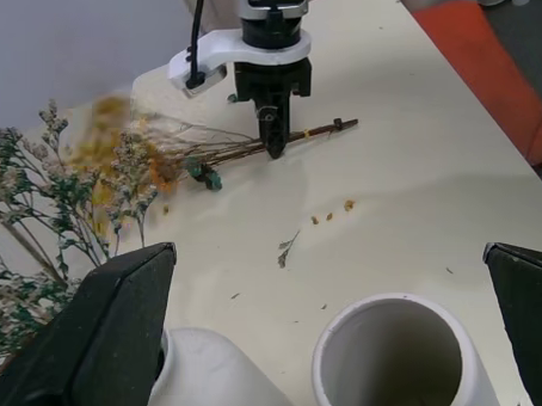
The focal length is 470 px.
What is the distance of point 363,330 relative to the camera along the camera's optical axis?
0.19 meters

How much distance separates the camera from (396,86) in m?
0.48

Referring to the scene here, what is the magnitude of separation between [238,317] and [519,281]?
0.29 meters

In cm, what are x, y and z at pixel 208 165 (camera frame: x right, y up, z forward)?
(-6.4, 3.8, 49.2)

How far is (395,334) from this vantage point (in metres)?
0.20

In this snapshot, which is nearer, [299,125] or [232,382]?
[232,382]

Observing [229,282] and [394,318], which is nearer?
[394,318]

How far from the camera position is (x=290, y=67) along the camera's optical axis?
410 millimetres

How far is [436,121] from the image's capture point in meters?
0.43

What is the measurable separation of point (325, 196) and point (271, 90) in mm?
106

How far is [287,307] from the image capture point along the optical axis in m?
0.35

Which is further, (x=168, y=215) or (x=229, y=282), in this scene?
(x=168, y=215)

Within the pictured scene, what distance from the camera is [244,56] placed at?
40.0cm

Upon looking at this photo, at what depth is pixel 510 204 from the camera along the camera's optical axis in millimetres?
334

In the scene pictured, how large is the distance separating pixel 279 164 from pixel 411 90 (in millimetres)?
151

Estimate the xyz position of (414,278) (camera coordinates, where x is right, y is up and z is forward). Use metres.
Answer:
(0.100, -0.053, 0.322)

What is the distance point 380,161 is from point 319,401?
0.29m

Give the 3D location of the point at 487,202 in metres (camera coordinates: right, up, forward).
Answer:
(0.161, 0.000, 0.344)

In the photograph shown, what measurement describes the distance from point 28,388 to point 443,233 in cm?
32.2

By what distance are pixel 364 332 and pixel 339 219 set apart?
0.664 feet

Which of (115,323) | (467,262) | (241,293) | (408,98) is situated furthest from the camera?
(408,98)

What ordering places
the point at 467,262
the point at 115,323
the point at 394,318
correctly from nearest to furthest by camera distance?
the point at 115,323 < the point at 394,318 < the point at 467,262

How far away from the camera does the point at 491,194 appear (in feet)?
1.14
